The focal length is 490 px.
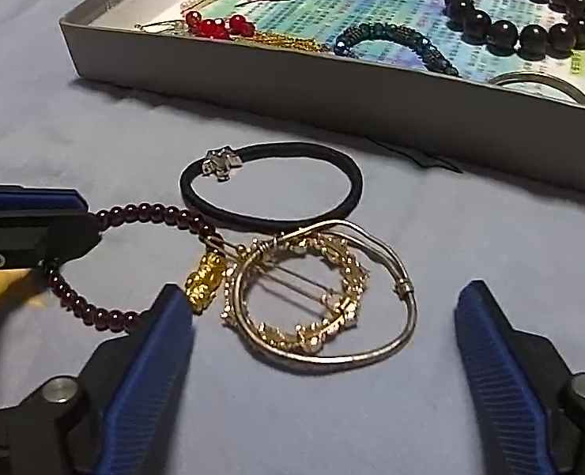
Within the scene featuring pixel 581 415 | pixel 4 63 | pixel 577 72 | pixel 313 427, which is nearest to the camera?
pixel 581 415

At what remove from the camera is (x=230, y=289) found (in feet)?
0.445

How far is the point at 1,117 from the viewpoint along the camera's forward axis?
229mm

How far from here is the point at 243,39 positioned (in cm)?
23.4

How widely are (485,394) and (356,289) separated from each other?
4.6 centimetres

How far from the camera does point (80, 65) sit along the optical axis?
23.2 centimetres

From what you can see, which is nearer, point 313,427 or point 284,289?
point 313,427

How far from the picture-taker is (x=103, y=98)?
0.224 m

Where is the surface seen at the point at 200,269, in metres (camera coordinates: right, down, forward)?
(-0.027, 0.010, 0.142)

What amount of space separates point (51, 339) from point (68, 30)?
162 millimetres

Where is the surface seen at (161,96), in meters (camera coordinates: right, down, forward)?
(-0.062, -0.064, 0.214)

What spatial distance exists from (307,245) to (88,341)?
0.072 m

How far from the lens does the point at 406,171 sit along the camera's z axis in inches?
6.27

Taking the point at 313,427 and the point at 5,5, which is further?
the point at 5,5

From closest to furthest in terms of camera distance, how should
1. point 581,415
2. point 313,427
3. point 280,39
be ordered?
point 581,415 < point 313,427 < point 280,39

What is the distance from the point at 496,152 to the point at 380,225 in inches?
1.83

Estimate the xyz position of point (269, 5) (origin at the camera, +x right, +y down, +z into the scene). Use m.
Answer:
(-0.015, -0.134, 0.260)

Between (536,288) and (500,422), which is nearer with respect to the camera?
(500,422)

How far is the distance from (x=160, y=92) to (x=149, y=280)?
0.348ft

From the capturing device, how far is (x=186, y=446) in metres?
0.112

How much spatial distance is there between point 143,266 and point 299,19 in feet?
0.539

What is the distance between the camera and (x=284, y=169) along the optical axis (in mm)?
169

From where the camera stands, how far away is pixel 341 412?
0.366 feet
